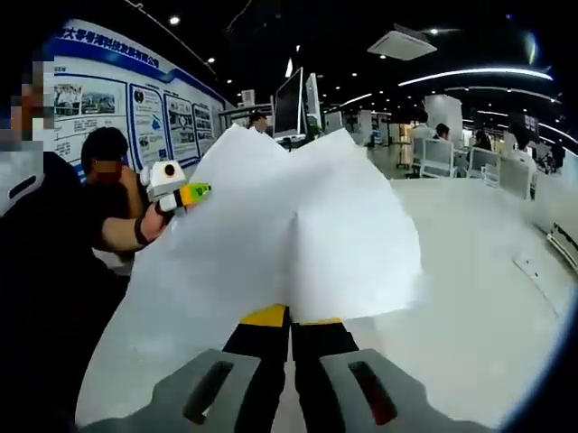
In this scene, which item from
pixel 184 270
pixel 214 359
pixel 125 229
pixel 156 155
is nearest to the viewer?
pixel 214 359

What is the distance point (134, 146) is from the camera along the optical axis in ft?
4.385

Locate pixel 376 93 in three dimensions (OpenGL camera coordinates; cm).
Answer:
(257.4, 375.2, -431.2)

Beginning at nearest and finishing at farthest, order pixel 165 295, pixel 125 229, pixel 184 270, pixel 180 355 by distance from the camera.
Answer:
pixel 180 355, pixel 165 295, pixel 184 270, pixel 125 229

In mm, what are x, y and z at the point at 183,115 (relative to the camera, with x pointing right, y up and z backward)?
(-1723, 1693, -2423)

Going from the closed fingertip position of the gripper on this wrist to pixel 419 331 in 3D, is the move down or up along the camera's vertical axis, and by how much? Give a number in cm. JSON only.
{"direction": "down", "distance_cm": 4.1}

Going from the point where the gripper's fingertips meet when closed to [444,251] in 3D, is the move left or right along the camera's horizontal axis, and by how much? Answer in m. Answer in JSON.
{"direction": "right", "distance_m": 0.209}

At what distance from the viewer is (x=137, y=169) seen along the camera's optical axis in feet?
4.712

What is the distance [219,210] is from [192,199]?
43 mm

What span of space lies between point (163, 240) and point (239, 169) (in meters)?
0.178

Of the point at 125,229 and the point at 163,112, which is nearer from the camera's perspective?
the point at 125,229

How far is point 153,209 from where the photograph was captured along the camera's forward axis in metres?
0.274

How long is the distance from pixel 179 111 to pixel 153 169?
115.90 inches

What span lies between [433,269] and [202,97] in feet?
14.771

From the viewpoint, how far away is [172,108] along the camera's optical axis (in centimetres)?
205.4

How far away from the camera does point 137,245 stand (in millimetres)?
306

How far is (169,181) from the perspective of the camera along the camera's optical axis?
289 mm

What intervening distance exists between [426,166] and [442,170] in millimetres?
283

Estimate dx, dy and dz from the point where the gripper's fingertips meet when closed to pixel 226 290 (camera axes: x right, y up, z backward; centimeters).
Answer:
(-8.0, -2.2, -6.1)

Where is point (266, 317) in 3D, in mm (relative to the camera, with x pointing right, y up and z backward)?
(-12, -52, -91)

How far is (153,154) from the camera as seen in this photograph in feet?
5.583

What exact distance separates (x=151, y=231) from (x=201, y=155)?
3528 millimetres

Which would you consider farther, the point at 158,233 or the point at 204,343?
the point at 158,233

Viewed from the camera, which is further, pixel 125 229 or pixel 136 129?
pixel 136 129

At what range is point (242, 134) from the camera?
0.768 ft

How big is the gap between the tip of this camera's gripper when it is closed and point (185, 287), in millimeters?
155

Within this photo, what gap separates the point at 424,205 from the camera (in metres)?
0.350
